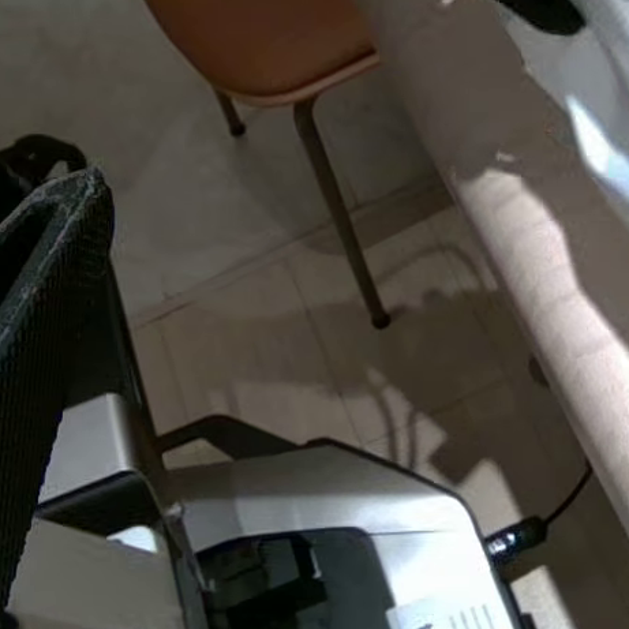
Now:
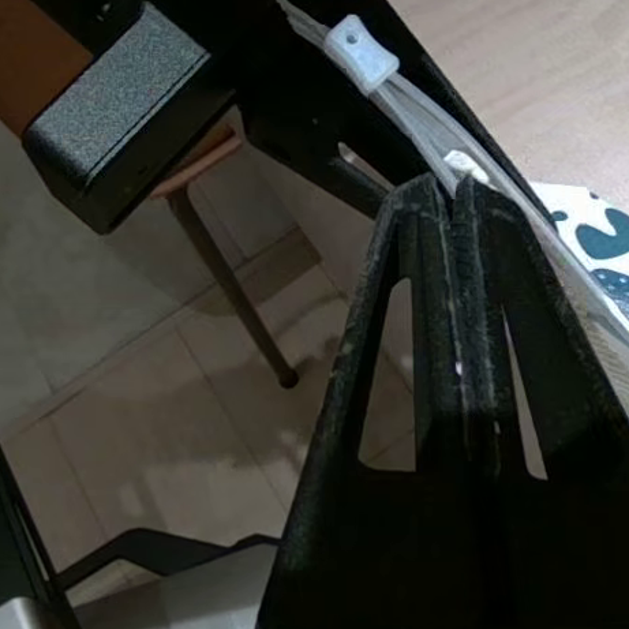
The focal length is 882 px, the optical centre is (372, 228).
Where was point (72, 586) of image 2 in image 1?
[157, 455]
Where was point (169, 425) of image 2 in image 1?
[265, 345]
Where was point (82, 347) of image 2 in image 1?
[199, 264]
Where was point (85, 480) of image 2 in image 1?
[182, 382]
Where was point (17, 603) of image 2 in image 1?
[109, 397]
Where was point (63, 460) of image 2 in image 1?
[166, 361]
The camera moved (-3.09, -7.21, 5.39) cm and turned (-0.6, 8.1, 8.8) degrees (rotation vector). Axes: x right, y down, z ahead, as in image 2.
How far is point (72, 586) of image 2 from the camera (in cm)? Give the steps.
In image 1: (157, 455)
Lens distortion: small
Corrected for the turn = (157, 455) rotated by (0.6, -8.1, -8.8) degrees = (60, 496)
Parallax in y = 496 - 586 = -90 px
Pixels from centre = 496 - 228 = 268 px
Depth = (focal length * move down - pixels from centre * move ahead) / parallax = (882 * (-7.21) - 268 * 5.39) / (-90) = (-6359.22 - 1444.52) / (-90) = -7803.74 / (-90) = 86.7 cm
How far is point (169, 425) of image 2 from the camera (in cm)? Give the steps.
In image 1: (265, 345)
Lens distortion: small
Corrected for the turn = (265, 345) rotated by (0.6, -8.1, -8.8) degrees = (155, 364)
Parallax in y = 364 - 425 = -61 px
Pixels from centre = 364 - 228 = 136 px
Depth = (focal length * move down - pixels from centre * move ahead) / parallax = (882 * (-7.21) - 136 * 5.39) / (-61) = (-6359.22 - 733.04) / (-61) = -7092.26 / (-61) = 116.3 cm
